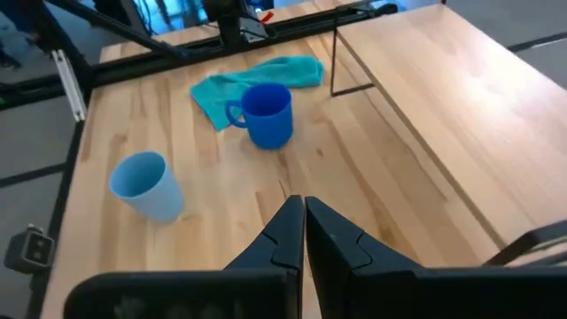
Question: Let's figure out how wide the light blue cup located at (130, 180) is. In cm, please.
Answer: 7.5 cm.

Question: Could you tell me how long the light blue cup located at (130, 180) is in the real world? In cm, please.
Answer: 11.3 cm.

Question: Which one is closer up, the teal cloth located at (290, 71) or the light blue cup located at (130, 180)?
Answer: The light blue cup.

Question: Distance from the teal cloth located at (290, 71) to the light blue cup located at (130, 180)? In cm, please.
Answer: 37.8 cm.

